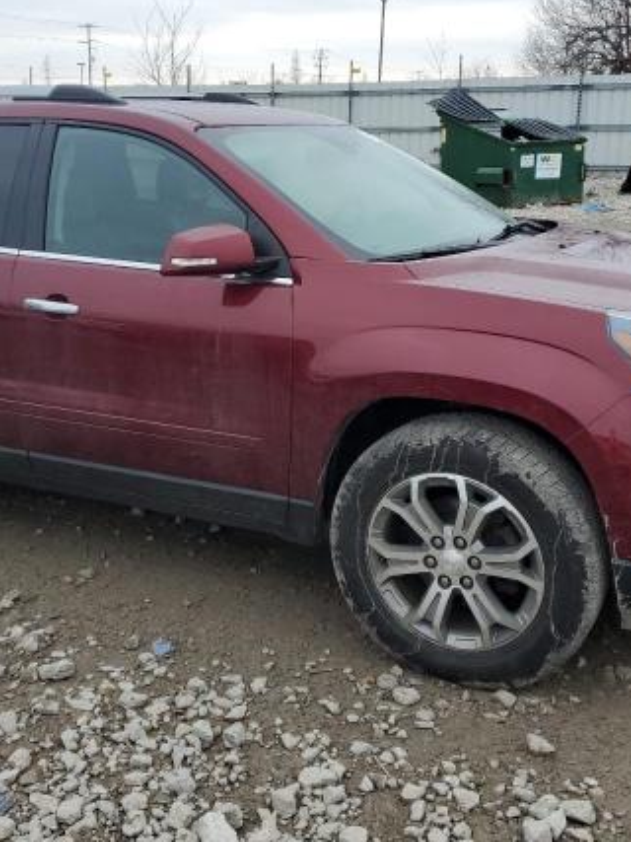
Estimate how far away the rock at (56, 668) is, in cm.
311.7
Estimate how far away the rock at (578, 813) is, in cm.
245.1
